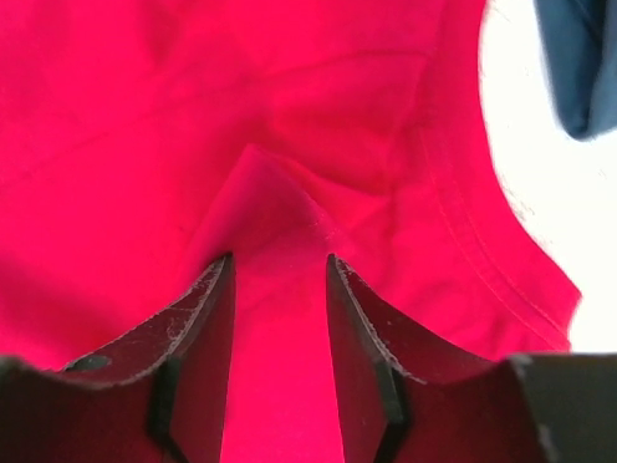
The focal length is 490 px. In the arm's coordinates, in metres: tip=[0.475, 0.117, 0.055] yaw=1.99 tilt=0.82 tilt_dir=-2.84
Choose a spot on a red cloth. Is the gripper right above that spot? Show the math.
Red cloth: pixel (143, 88)
Where the gripper would land: (270, 253)
Offset right in the picture ≈ -0.045 m
Offset up in the picture ≈ 0.059 m
Picture right, in the arm's axes = (cos(yaw), sin(yaw)) = (cos(1.99), sin(1.99)) = (-0.407, 0.913)
Picture up, in the arm's axes = (-sin(yaw), cos(yaw)) = (-0.913, -0.407)
Move = offset right × picture right + offset up × picture up = -0.045 × (-0.407, 0.913) + 0.059 × (-0.913, -0.407) = (-0.036, -0.065) m
New position = tip + move = (0.475, 0.117) + (-0.036, -0.065) = (0.439, 0.052) m
Distance to move = √((-0.036)² + (-0.065)²) = 0.074 m
Lined up (within 0.02 m)? 0.074 ≥ 0.02, so no
